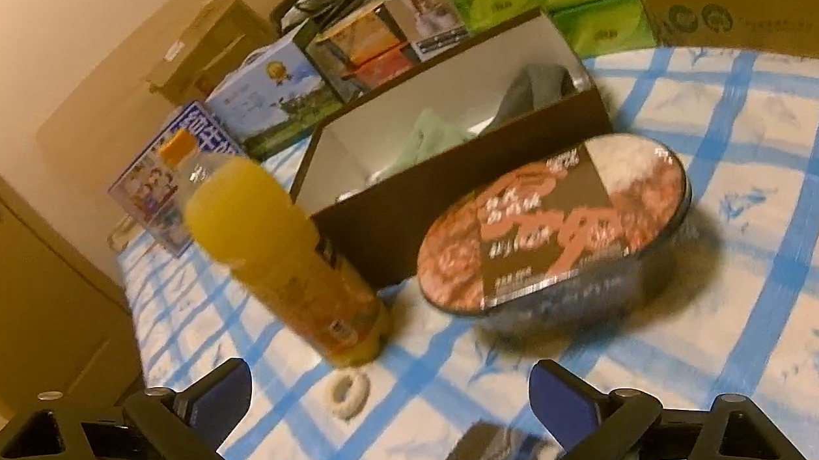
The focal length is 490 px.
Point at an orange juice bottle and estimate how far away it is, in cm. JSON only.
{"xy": [241, 217], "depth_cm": 37.8}
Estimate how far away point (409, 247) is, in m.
0.485
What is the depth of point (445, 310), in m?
0.338
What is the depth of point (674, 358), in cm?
29.1
